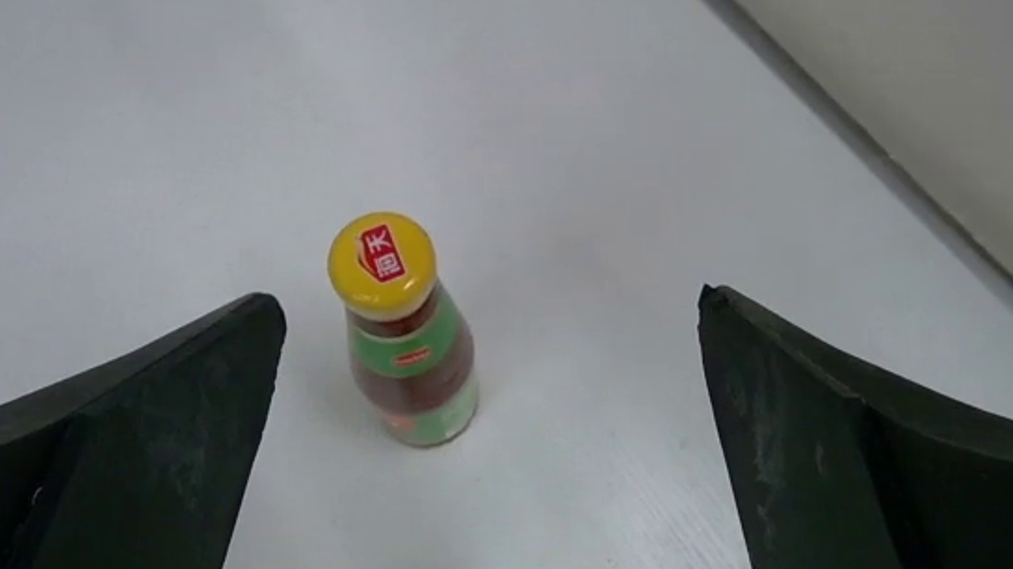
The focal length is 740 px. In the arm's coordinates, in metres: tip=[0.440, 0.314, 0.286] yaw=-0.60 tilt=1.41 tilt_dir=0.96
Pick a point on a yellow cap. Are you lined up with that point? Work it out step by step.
Yellow cap: at (381, 255)
Going straight down, the gripper lands at: (479, 510)
Gap right in the image ≈ -0.033 m
Gap up in the image ≈ 0.044 m
Image right, in the arm's axes = (cos(yaw), sin(yaw)) = (cos(-0.60), sin(-0.60)) = (0.825, -0.565)
Image up, in the arm's axes = (-sin(yaw), cos(yaw)) = (0.565, 0.825)
Move = gap right · image right + gap up · image up = -0.033 · (0.825, -0.565) + 0.044 · (0.565, 0.825) = (-0.002, 0.055) m
Goal = tip + move = (0.440, 0.314) + (-0.002, 0.055) = (0.438, 0.369) m
Length of the move = √((-0.002)² + 0.055²) = 0.055 m
Lined up (within 0.02 m)? 0.055 ≥ 0.02, so no
